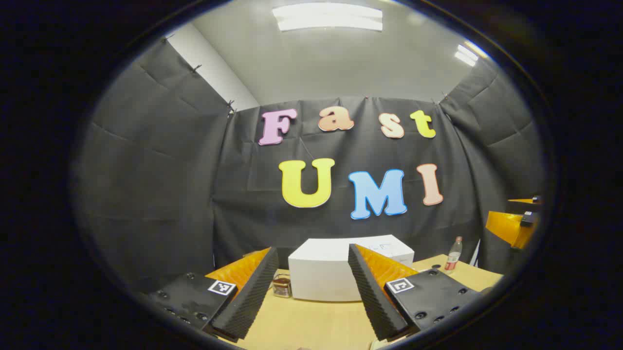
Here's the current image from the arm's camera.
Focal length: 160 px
> What is the depth value of the surface at <284, 104>?
roughly 1.260 m
> Depth-wise, the surface at <384, 75> or the surface at <394, 230>: which comes first?
the surface at <394, 230>
> Which is nearest the camera out of the surface at <299, 113> and the surface at <440, 203>?
the surface at <440, 203>
> depth from camera for the surface at <406, 107>
roughly 1.094 m
> What's the range from the camera to the surface at <347, 97>?
roughly 1.211 m
> How far does the surface at <284, 104> sit from the surface at <406, 107>?
roughly 1.123 m
